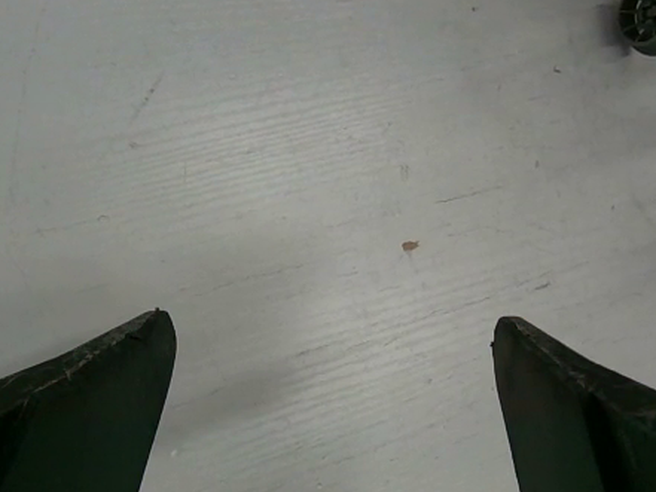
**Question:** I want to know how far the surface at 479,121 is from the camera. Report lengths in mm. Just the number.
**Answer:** 239

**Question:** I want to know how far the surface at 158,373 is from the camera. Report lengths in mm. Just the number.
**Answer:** 140

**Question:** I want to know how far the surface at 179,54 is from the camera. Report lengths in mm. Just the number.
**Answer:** 199

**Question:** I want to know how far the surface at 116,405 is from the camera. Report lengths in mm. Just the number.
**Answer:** 117

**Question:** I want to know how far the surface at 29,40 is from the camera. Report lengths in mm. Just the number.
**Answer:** 184

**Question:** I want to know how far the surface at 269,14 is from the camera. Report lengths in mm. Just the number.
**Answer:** 210

